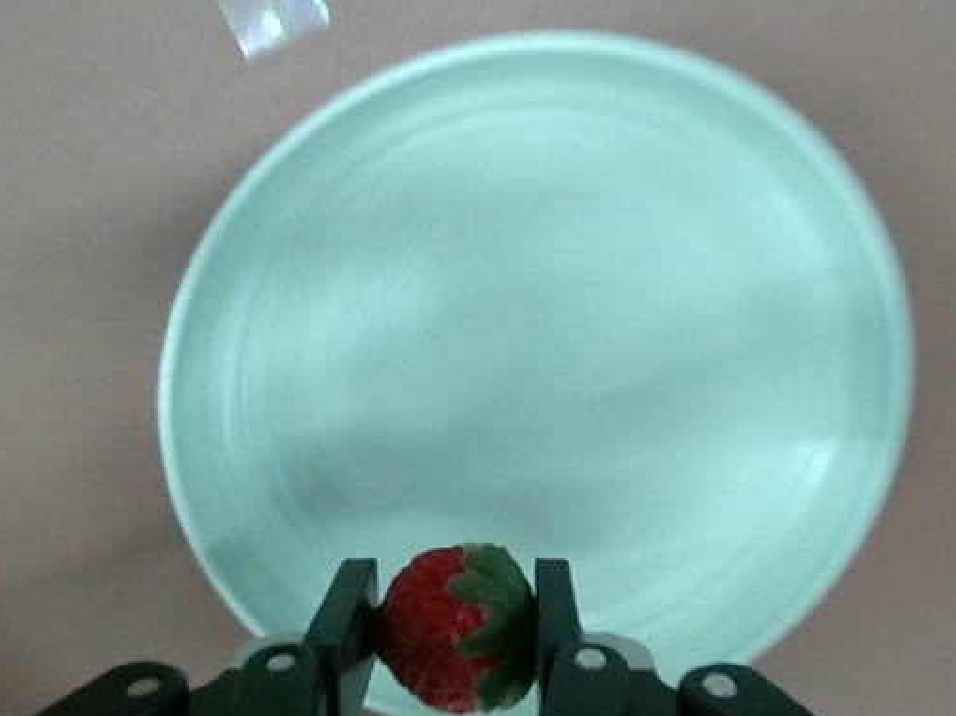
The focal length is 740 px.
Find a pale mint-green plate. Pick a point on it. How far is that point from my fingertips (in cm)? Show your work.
Where the fingertips would meet: pixel (452, 601), depth: about 16.4 cm
Pale mint-green plate: pixel (555, 296), depth: about 20.6 cm
Ahead = object depth - fingertip depth = 20.6 - 16.4 = 4.2 cm
Right of the fingertips: about 2.6 cm
Down from the fingertips: about -7.0 cm
Straight-line distance = sqrt(ahead^2 + right^2 + down^2) = sqrt(4.2^2 + 2.6^2 + (-7.0)^2) = 8.6 cm
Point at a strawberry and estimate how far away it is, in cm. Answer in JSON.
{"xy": [458, 614], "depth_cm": 13.4}
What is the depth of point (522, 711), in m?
0.22
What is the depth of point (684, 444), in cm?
22.1
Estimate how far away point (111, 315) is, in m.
0.20
